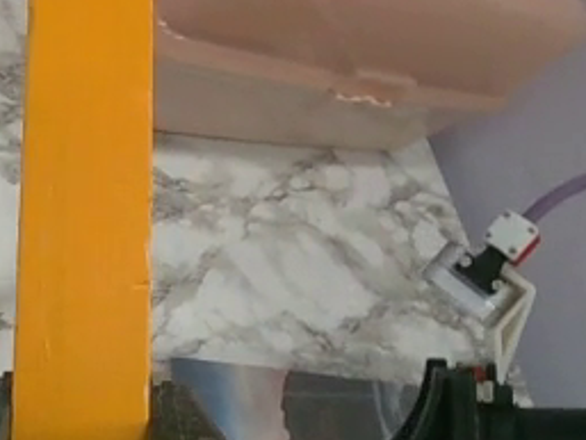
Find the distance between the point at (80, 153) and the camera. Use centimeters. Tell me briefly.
Looks like 13.2 cm.
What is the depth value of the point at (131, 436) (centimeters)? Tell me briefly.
12.4 cm or so.
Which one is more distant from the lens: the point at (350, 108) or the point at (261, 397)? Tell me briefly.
I'd go with the point at (350, 108).
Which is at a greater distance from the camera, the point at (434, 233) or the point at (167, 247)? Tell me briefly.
The point at (434, 233) is more distant.
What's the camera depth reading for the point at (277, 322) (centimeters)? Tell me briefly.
Somewhere near 68.4 cm.
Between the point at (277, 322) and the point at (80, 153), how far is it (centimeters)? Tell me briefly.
My estimate is 56.0 cm.
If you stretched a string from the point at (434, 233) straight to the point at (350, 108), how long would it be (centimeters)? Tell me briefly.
Around 21.5 cm, point to point.
